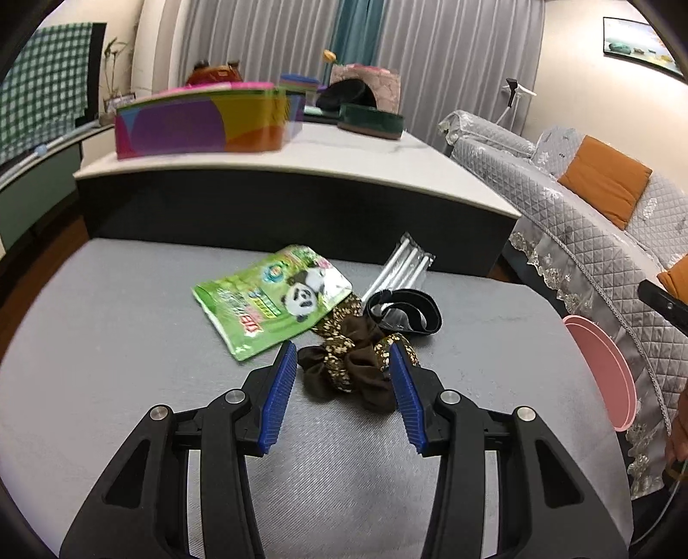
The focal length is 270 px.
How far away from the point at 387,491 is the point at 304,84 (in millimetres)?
829

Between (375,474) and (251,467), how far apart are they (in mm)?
77

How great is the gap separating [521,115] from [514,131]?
7.12 inches

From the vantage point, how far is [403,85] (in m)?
1.570

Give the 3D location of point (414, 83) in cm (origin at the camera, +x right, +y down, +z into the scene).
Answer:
(53.1, -150.1, 155.3)

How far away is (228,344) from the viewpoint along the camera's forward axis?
0.181 metres

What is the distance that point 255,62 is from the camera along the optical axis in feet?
4.520

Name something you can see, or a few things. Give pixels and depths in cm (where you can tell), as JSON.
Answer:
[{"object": "black hair band", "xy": [406, 311]}, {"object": "brown floral scrunchie", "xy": [351, 366], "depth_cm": 15.1}, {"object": "white-topped cabinet", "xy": [300, 158], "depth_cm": 25.3}, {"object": "grey-covered table", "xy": [107, 344]}, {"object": "dark round tin", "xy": [369, 120], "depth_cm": 46.1}, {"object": "colourful box", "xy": [201, 125], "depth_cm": 21.9}]

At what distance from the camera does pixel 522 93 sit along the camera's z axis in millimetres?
1316

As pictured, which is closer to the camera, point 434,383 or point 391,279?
point 434,383

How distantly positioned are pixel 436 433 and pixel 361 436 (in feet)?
0.369

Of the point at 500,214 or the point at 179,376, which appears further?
the point at 500,214

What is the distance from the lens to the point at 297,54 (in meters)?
1.376

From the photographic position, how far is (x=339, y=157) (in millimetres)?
279

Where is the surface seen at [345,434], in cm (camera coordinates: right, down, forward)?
(0.1, 10.1, 15.3)

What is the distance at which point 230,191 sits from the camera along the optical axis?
236 millimetres

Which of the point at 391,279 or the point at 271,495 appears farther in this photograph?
the point at 391,279

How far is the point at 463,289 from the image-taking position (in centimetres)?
29.1
